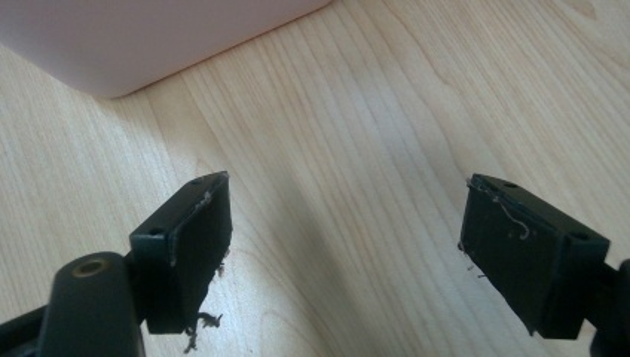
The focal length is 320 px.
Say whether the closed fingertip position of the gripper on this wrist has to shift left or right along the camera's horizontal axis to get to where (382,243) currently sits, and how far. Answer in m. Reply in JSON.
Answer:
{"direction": "right", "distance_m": 0.022}

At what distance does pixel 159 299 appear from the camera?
0.230 feet

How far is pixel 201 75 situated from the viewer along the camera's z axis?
161mm

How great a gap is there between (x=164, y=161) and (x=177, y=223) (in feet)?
0.303

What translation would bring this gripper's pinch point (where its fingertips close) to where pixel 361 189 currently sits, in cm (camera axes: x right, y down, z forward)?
(1.4, -0.3, 3.9)

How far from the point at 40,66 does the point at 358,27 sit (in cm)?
14.1

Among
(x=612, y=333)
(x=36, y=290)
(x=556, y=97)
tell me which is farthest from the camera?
(x=556, y=97)

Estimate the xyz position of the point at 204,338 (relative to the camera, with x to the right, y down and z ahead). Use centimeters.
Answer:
(-4.6, 6.7, 13.6)

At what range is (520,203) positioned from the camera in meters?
0.079

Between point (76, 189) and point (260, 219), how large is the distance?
86mm

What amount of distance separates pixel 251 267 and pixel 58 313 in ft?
0.303

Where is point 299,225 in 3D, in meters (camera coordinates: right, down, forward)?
(-0.006, 0.021, 0.147)

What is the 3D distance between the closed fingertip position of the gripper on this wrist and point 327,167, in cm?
4.3

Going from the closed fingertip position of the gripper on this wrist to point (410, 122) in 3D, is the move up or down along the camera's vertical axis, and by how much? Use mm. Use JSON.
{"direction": "up", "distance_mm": 36}

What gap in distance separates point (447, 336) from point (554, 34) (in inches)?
6.54

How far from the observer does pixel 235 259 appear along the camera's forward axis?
0.143 meters

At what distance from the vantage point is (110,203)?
0.146 metres

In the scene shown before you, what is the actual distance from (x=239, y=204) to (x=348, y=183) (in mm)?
51

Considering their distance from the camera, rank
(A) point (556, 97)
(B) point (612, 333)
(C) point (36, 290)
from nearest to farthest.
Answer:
(B) point (612, 333)
(C) point (36, 290)
(A) point (556, 97)

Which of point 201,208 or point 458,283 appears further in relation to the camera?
point 458,283

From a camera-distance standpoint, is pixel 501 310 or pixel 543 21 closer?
pixel 501 310

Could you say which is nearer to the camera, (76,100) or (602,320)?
(602,320)

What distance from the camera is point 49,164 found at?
0.488 feet

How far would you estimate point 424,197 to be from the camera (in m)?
0.152

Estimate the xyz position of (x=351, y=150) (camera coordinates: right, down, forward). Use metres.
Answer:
(0.018, -0.014, 0.155)

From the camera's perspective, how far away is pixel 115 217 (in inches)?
5.70

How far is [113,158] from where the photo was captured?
0.493ft
